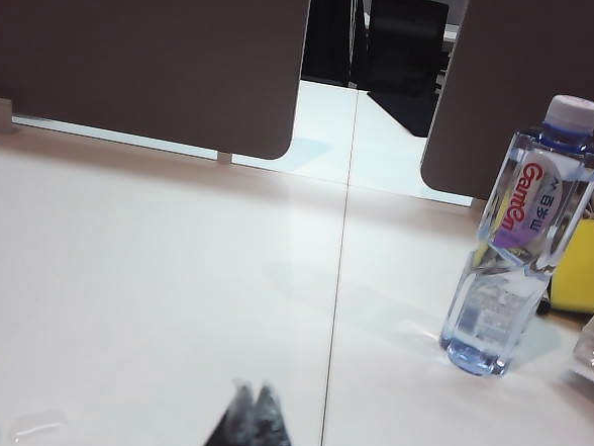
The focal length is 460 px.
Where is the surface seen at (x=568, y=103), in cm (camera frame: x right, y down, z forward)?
(17.9, -7.9, 30.3)

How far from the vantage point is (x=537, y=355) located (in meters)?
0.43

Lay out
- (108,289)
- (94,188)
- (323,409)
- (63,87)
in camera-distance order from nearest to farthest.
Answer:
(323,409), (108,289), (94,188), (63,87)

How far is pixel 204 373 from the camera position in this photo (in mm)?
356

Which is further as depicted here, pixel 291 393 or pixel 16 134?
pixel 16 134

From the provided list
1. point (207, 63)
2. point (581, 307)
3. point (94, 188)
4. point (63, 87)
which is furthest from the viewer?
point (63, 87)

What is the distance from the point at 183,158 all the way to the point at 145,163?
0.06 metres

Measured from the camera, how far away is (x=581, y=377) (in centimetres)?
41.2

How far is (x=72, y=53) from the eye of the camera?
2.160ft

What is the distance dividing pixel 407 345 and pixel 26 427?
29.8 cm

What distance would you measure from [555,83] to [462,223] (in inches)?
8.41

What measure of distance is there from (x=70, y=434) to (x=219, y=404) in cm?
9.7

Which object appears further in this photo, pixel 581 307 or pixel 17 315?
pixel 581 307

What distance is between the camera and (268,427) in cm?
8.3

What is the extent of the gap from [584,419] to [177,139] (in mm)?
603

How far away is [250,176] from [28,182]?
0.950 feet

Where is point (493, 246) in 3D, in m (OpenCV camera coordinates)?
(0.151, 0.018, 0.353)

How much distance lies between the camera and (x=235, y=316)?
1.374 ft

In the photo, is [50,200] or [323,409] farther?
[50,200]

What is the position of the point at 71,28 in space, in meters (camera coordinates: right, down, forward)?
(-0.315, -0.271, 0.642)

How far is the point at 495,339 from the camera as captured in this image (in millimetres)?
384

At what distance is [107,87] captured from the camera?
67.6 cm

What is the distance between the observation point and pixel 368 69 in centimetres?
300.4
